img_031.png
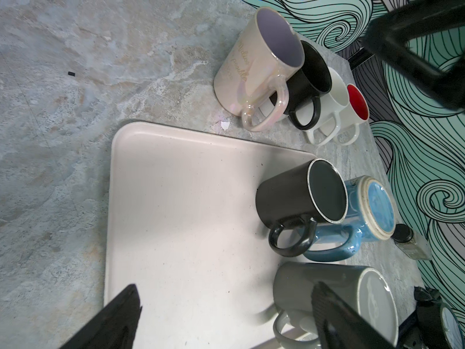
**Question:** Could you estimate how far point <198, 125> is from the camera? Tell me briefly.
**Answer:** 29.5 cm, roughly.

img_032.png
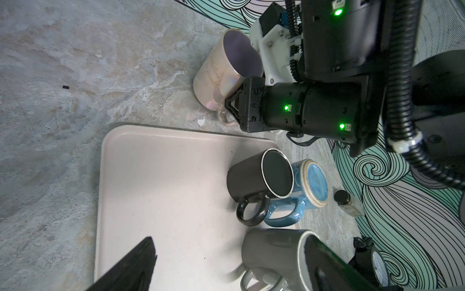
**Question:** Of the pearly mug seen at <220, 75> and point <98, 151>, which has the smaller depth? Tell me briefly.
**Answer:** Point <98, 151>.

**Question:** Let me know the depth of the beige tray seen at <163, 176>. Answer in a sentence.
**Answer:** I'd say 26.1 cm.

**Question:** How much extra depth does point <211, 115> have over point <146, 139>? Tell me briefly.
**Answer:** by 9.5 cm

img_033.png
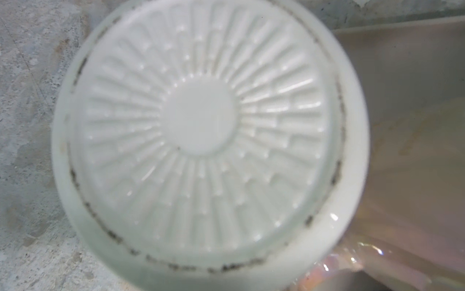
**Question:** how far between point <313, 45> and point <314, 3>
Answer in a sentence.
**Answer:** That's roughly 13.5 cm.

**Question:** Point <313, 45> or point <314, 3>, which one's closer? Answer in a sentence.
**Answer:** That would be point <313, 45>.

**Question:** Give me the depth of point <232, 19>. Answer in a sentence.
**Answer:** It's about 6.8 cm away.

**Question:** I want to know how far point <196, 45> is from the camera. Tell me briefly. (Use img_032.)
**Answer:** About 40.5 cm.

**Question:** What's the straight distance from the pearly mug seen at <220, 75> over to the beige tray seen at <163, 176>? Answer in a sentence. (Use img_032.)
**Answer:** I get 17.9 cm.

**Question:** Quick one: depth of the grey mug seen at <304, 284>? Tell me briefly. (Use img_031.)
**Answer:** Estimated at 25.4 cm.

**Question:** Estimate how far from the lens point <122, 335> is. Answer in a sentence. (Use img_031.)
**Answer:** The depth is 7.7 cm.

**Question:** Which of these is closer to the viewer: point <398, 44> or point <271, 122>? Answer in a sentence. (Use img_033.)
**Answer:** Pretty sure it's point <271, 122>.

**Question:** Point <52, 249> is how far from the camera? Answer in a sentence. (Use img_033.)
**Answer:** I'd say 14.4 cm.

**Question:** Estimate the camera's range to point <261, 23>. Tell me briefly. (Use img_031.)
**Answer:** 26.1 cm.

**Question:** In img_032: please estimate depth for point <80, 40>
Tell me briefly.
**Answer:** 25.5 cm from the camera.

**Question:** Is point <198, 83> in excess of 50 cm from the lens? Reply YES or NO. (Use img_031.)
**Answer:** NO

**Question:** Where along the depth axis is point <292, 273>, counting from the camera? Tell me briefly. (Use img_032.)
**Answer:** About 21.7 cm.

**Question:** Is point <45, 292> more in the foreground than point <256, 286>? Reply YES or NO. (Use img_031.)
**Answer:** YES

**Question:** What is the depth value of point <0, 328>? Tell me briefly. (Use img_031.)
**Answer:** Looks like 14.2 cm.

